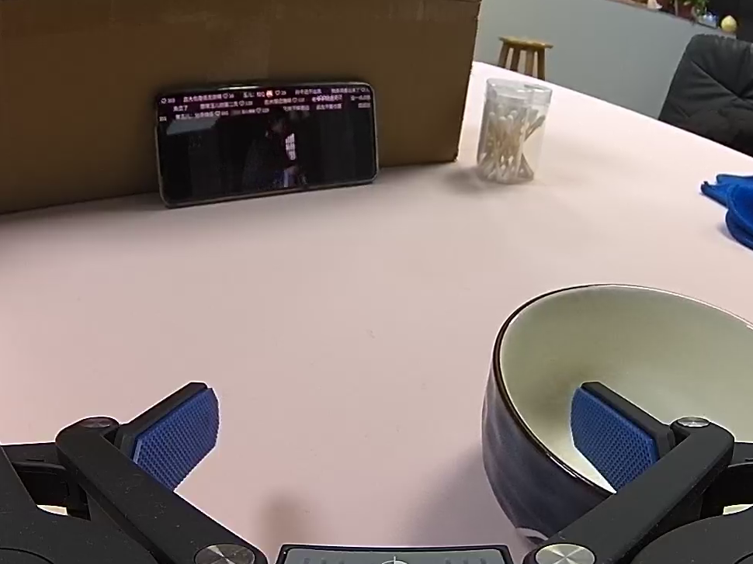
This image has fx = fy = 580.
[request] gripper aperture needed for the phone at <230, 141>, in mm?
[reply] I'd estimate 77 mm.
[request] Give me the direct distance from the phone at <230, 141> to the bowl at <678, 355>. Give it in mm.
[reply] I get 308 mm.
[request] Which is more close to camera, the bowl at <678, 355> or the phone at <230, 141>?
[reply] The bowl, by the look of it.
